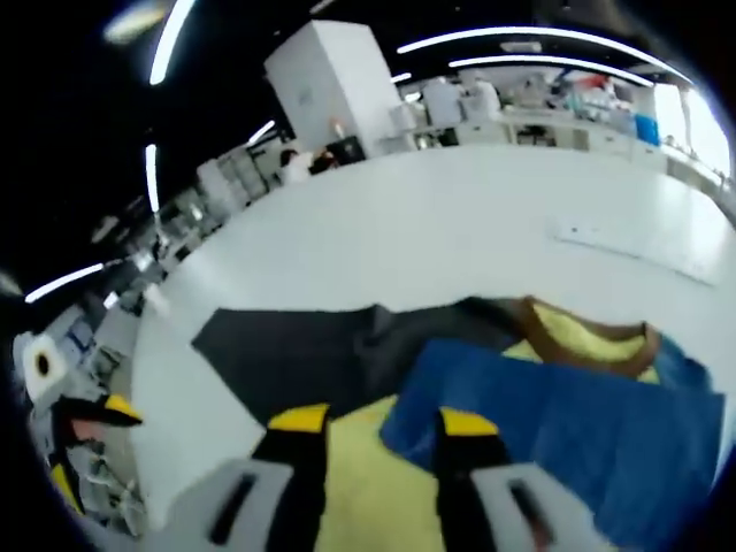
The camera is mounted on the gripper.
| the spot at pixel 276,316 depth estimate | 0.3 m |
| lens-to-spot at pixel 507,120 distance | 1.5 m |
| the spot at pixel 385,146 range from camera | 2.3 m |
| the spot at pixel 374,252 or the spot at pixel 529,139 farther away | The spot at pixel 529,139 |
